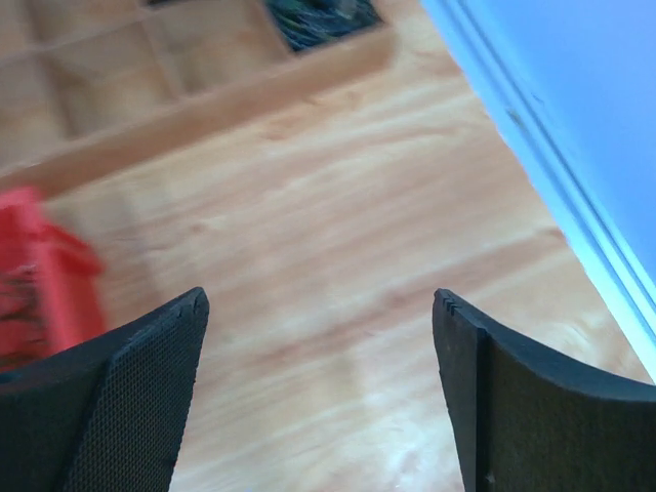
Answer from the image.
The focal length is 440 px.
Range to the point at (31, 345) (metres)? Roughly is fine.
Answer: 0.30 metres
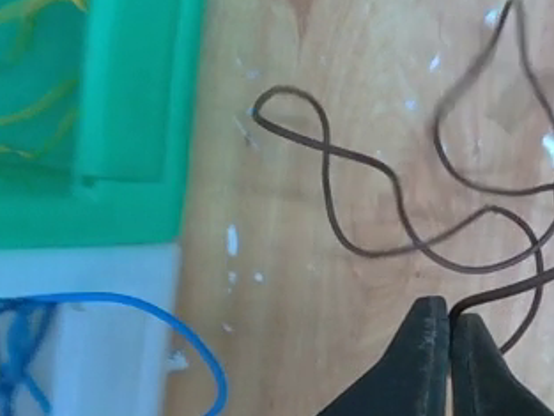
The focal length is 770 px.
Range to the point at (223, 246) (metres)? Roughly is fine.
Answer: 0.24 metres
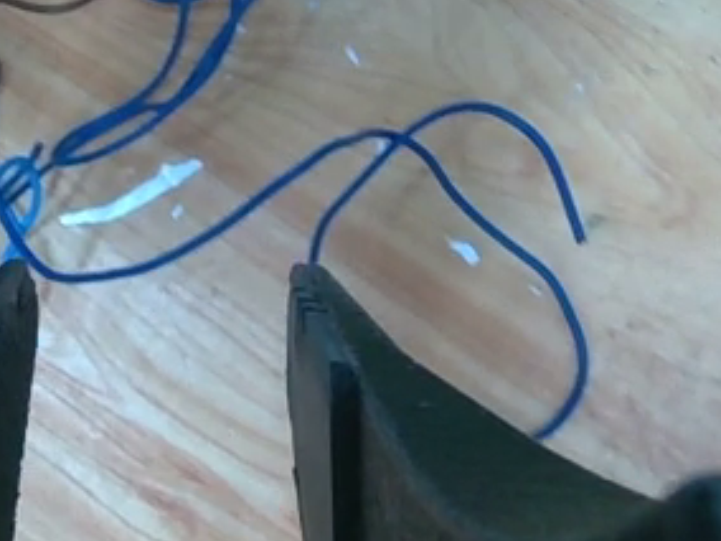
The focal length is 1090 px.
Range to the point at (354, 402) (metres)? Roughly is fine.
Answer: 0.10 metres
